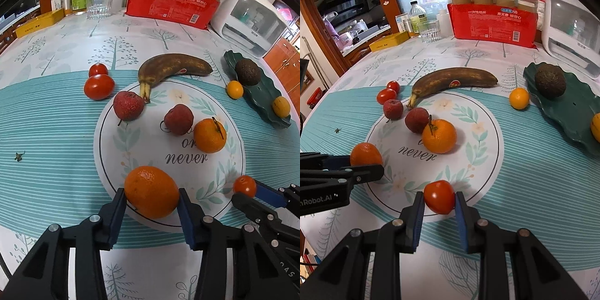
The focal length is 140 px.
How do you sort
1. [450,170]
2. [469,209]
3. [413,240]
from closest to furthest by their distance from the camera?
[413,240]
[469,209]
[450,170]

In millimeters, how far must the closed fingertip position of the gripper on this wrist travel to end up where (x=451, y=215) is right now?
26

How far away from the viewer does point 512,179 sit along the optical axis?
5.66 inches

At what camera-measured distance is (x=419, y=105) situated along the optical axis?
219 millimetres

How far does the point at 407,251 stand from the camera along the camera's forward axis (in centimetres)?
6.0

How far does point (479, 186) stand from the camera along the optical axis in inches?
5.71

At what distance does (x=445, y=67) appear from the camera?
27.7cm

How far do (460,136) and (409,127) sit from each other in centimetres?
6.6

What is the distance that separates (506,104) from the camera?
20.0cm

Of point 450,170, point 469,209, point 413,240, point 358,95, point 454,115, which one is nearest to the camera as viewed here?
point 413,240

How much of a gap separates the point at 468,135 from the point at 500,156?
1.89 inches

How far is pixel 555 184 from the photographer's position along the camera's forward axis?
132mm

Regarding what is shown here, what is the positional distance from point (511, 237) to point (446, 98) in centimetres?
20.9

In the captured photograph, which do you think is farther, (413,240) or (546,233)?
(546,233)

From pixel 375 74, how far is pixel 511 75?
354 millimetres

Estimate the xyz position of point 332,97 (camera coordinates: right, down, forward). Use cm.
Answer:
(-38.7, -18.6, 32.5)

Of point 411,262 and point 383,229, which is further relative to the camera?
point 411,262

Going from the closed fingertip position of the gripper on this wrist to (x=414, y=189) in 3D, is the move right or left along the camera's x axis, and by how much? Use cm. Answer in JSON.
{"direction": "left", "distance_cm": 3.1}

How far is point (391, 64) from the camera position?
0.34 metres

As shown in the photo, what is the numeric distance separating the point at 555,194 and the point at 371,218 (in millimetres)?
223

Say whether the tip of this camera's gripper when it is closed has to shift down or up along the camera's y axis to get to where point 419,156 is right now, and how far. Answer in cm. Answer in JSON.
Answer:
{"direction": "up", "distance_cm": 3.7}

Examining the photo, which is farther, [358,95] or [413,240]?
[358,95]

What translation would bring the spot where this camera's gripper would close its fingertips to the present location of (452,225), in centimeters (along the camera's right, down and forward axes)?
(1.2, 3.1, 0.1)

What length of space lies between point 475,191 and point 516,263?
0.09 m

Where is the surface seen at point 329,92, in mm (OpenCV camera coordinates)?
(-457, -237, 363)

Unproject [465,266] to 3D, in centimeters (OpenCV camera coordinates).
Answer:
(1.8, 11.4, 10.4)

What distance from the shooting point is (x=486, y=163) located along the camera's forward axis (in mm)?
157
